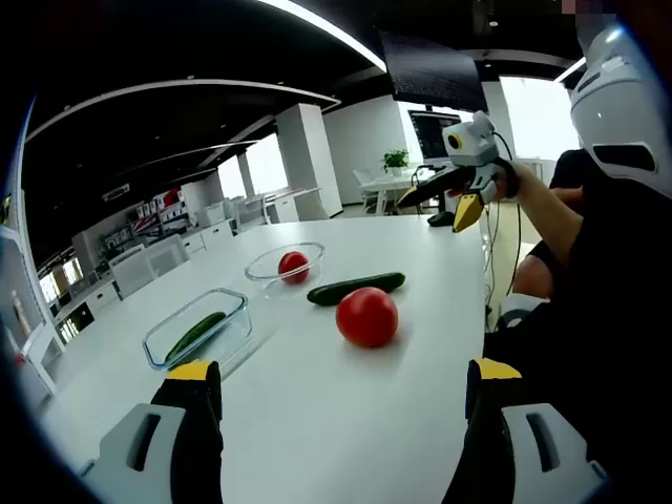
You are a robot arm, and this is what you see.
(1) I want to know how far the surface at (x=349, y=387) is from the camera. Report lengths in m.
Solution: 0.212 m.
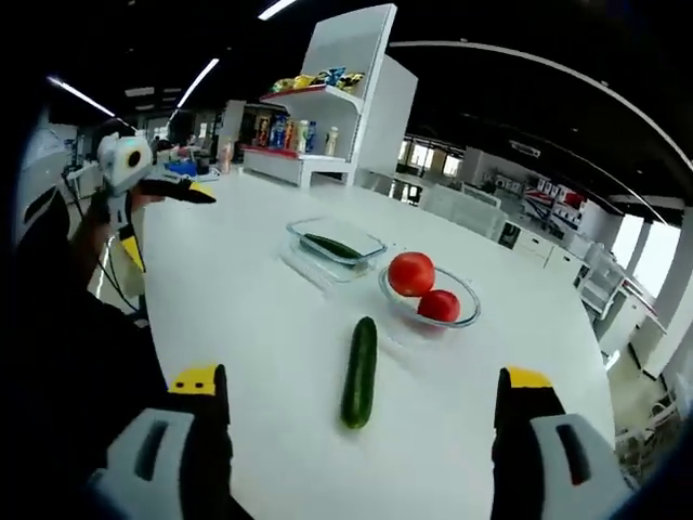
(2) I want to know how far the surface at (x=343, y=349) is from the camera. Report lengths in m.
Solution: 0.287 m.
